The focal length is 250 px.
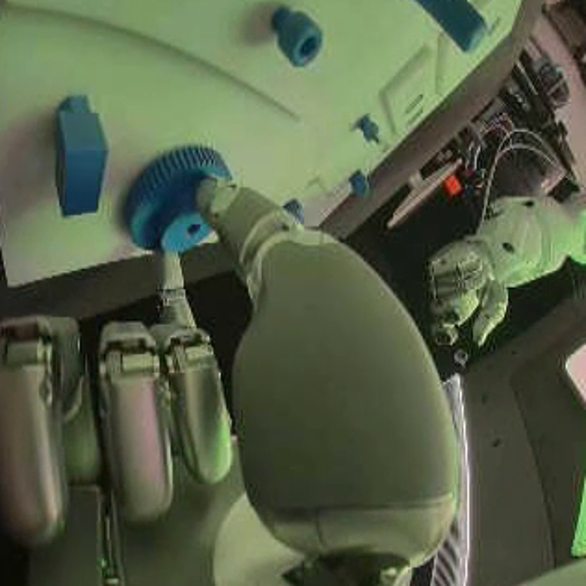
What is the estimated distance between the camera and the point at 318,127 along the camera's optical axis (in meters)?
0.163

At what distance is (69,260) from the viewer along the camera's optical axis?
98mm

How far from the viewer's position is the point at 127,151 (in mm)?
80

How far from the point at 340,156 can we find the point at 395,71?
0.272ft

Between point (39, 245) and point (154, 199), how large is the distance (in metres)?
0.060

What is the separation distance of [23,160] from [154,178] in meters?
0.055

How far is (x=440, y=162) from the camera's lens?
138.0cm

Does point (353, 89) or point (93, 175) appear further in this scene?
point (353, 89)

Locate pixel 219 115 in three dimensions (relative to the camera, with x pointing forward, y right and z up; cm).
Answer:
(10.1, -3.1, 6.5)

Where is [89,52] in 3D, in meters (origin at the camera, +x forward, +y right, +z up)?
(0.043, -0.053, 0.057)

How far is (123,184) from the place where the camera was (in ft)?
0.300

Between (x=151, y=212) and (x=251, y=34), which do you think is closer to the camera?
(x=251, y=34)

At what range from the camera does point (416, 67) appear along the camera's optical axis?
156 millimetres

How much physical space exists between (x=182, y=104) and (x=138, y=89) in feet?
0.068

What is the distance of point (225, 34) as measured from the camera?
0.194 feet

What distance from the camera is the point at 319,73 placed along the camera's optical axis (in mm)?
108

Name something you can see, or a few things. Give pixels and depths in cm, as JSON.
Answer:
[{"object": "blue block", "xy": [80, 156], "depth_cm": 4.4}]

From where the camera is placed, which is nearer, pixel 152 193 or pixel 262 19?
pixel 262 19
